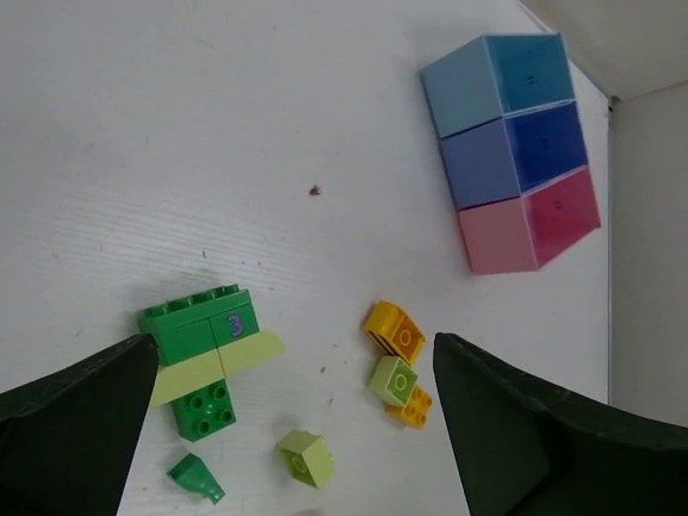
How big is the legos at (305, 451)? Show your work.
Physical span ≈ 4.4 cm
Edges: (294, 430), (324, 486)
Span in the image = √((324 - 294)² + (486 - 430)²) = 64 px
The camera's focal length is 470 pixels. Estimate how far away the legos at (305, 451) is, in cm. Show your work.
Depth = focal length · physical span / span in the image = 470 · 4.4 / 64 = 32.3 cm
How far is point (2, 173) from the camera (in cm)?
24.5
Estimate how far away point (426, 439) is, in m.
0.441
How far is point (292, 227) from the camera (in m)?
0.359
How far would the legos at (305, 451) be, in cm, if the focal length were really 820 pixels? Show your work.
Depth = focal length · physical span / span in the image = 820 · 4.4 / 64 = 56.4 cm
